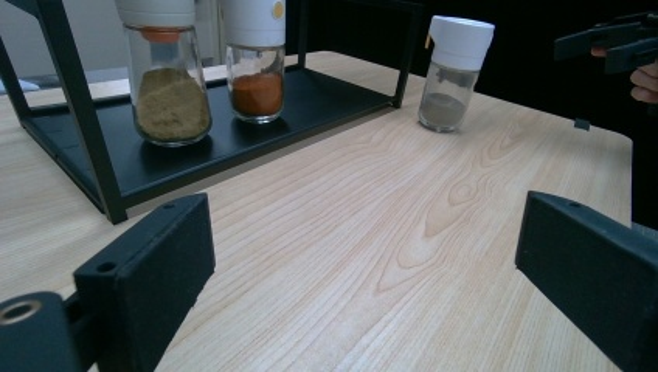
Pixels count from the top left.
**Question:** between the point at (x=340, y=42) and the point at (x=421, y=251) which is further from camera
**Answer:** My answer is the point at (x=340, y=42).

**Question:** Estimate the distance between the camera and the point at (x=205, y=34).
**Answer:** Roughly 1.768 m.

**Question:** The point at (x=421, y=251) to the point at (x=328, y=28), how far?
**Answer:** Around 1.116 m.

**Question:** At what distance from the camera does the point at (x=249, y=208) appear?
**Answer:** Its depth is about 0.297 m.

